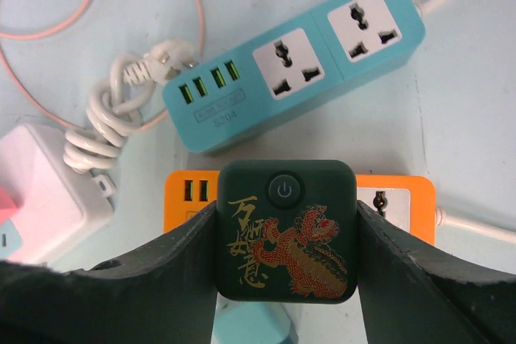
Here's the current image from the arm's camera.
For a person facing the camera, which one is on their right, the dark green cube at (x=287, y=232) or the orange power strip?
The orange power strip
In a Ken Burns effect going from the dark green cube at (x=287, y=232) to the orange power strip, does the view drift right or left?
Left
